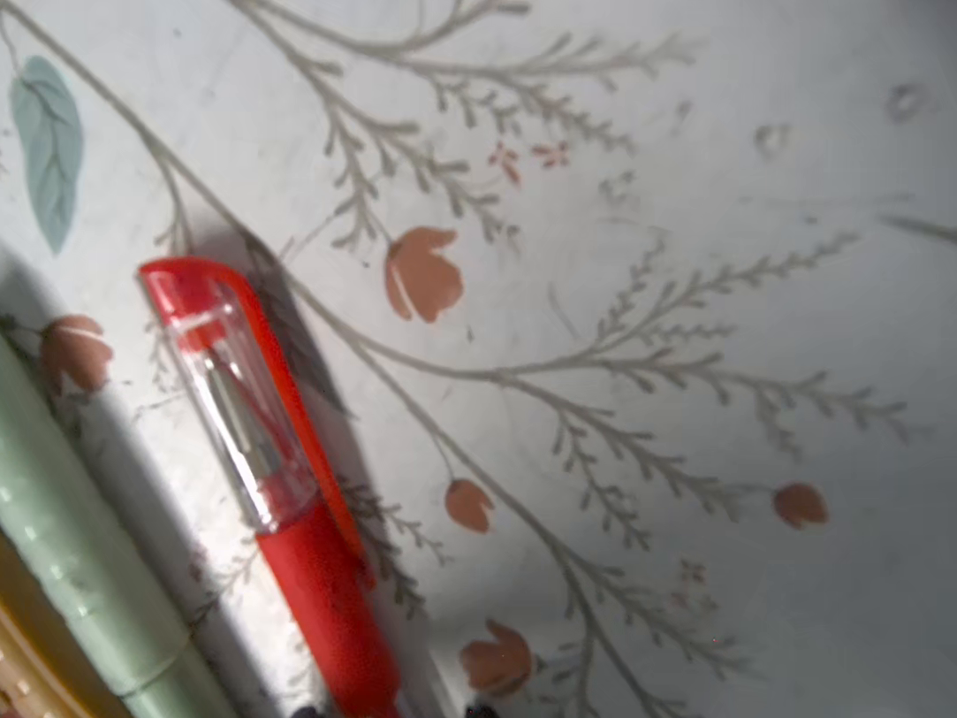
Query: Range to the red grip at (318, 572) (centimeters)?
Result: The camera is 8.4cm from the red grip at (318, 572).
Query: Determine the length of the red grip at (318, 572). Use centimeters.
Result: I'd put the red grip at (318, 572) at 3.1cm.
